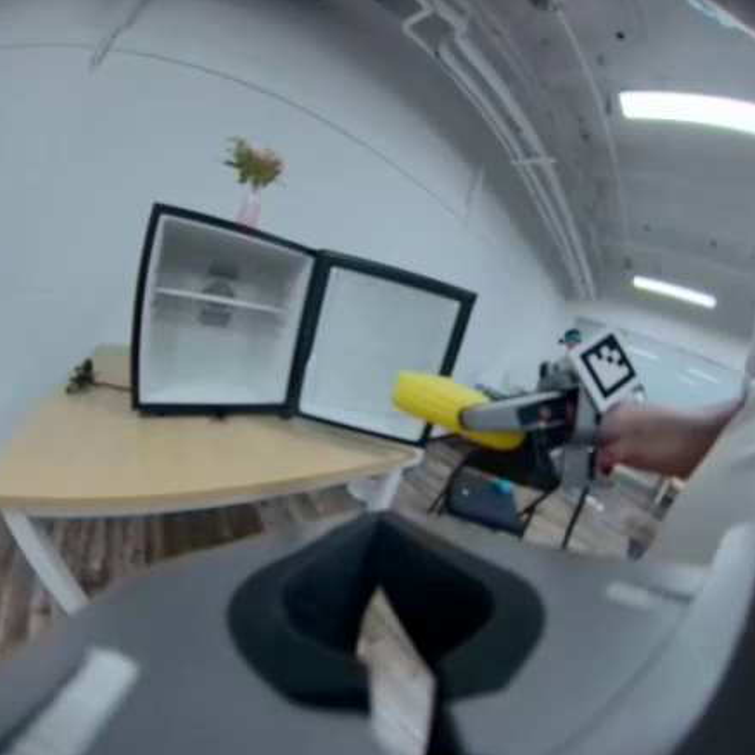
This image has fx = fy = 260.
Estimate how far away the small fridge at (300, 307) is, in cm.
72.3
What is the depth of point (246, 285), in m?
0.733
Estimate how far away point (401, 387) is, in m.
0.277
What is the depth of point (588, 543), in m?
1.555
